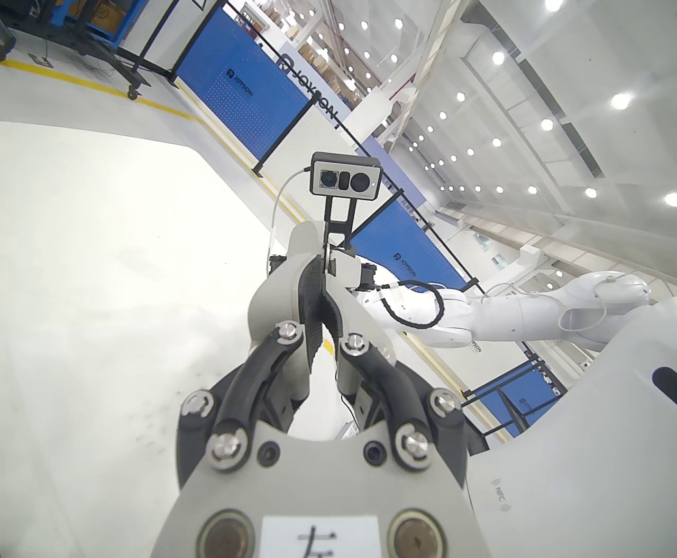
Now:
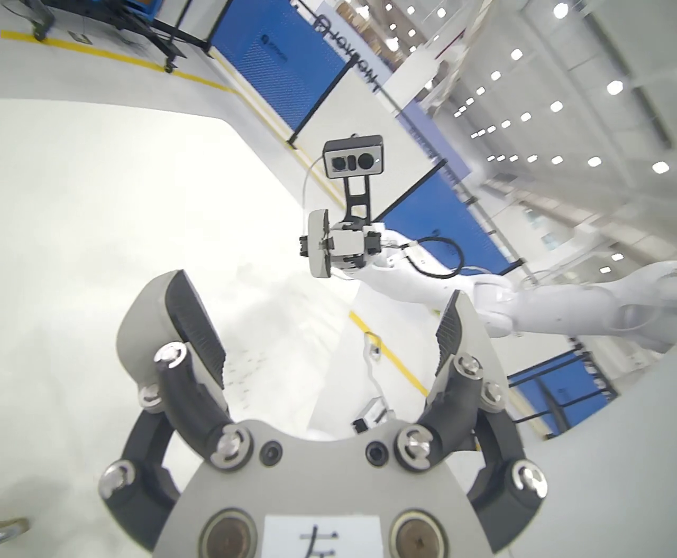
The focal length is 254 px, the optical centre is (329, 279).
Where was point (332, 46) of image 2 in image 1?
[295, 83]
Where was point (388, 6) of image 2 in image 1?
[346, 50]
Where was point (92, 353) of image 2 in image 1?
[58, 381]
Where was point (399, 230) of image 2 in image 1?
[364, 255]
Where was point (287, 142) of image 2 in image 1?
[252, 171]
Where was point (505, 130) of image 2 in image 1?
[454, 164]
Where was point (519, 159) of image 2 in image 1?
[466, 189]
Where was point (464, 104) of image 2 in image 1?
[416, 141]
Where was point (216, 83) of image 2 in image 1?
[181, 111]
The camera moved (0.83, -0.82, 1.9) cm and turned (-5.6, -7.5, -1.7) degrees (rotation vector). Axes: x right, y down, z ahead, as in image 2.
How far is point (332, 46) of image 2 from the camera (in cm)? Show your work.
Same point in image 1: (295, 83)
Lens distortion: too large to triangulate
Estimated depth: about 242.9 cm
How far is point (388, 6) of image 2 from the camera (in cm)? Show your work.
Same point in image 1: (346, 50)
Lens distortion: too large to triangulate
Estimated depth: about 467.0 cm
